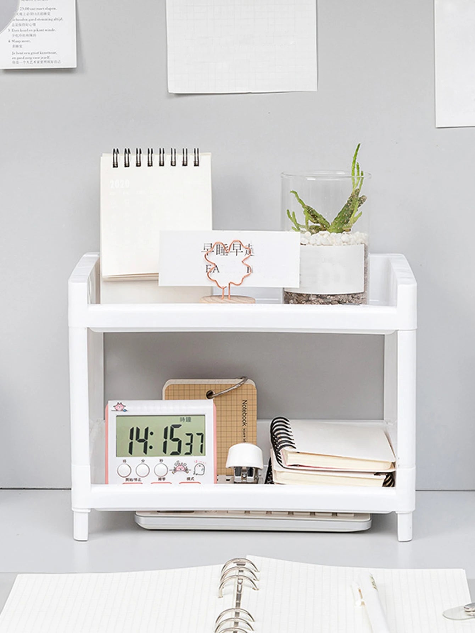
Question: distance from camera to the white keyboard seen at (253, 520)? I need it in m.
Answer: Roughly 1.295 m from the viewpoint.

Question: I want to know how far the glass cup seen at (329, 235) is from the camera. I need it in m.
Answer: It's roughly 1.293 m from the lens.

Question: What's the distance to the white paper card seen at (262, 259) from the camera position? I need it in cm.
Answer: Roughly 127.7 cm.

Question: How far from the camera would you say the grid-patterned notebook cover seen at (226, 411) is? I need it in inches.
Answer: 54.4 in from the camera.

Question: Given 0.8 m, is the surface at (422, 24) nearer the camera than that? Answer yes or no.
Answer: no

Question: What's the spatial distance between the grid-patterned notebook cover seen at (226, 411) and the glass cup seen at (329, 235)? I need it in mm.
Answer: I'd say 239 mm.

